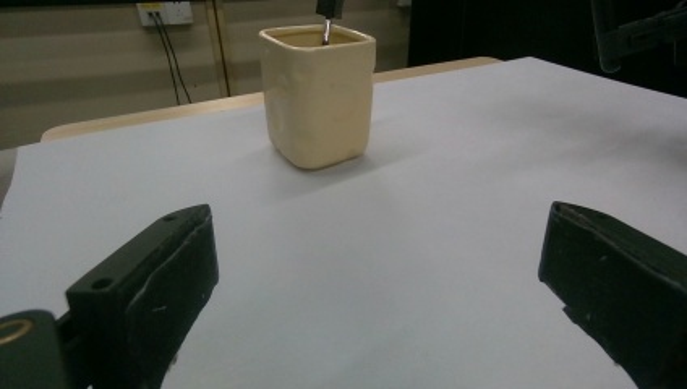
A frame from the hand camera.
Is pixel column 98, row 166 farther from the camera than pixel column 443, row 21, or is it the other way around? Tell me briefly. I'd go with pixel column 443, row 21.
depth from camera for pixel column 140, row 221
Tell me briefly. Roughly 26.1cm from the viewpoint.
From this vantage point, how far off is pixel column 507, row 38? Tell me briefly. It's 127.6cm away.
What's the distance from my viewpoint to pixel column 666, row 55? Tell me briefly. The camera is 86.0cm from pixel column 666, row 55.
What's the range from the camera to pixel column 162, row 21? Tell me briefly. That's 121.7cm.
I'd like the distance from the camera to pixel column 462, row 308. Tell me briefly. I'd estimate 20.6cm.
Give the 3D distance separating pixel column 140, row 221 and pixel column 443, row 21. Tell me briefly. It's about 147.2cm.
